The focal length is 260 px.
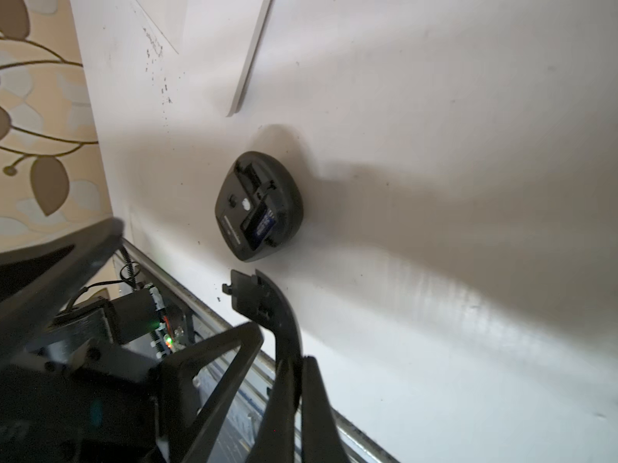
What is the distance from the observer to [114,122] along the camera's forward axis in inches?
14.52

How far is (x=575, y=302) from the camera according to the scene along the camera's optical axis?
99 millimetres

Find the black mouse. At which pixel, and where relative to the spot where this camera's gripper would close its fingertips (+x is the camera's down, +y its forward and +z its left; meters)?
(258, 207), offset (-0.064, 0.060, 0.024)

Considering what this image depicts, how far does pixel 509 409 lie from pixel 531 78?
0.12m

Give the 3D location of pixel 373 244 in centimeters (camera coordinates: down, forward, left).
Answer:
(0.6, 14.0, -3.3)

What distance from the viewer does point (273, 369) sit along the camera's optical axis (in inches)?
8.98

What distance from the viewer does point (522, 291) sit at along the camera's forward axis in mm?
107

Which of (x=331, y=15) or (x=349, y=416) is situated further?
(x=349, y=416)

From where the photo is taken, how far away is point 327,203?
0.497 feet

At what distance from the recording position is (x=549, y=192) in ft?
0.31

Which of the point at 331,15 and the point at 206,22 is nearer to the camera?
the point at 331,15

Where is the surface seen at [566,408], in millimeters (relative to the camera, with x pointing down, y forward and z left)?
(63, 107, -98)

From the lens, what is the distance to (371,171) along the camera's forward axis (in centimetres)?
13.2

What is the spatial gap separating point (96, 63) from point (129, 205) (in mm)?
209

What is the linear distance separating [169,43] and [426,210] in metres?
0.25

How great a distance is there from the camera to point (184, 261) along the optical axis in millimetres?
289

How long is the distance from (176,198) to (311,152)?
0.19 metres

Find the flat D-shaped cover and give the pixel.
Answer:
[258,305]

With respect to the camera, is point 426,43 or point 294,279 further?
point 294,279
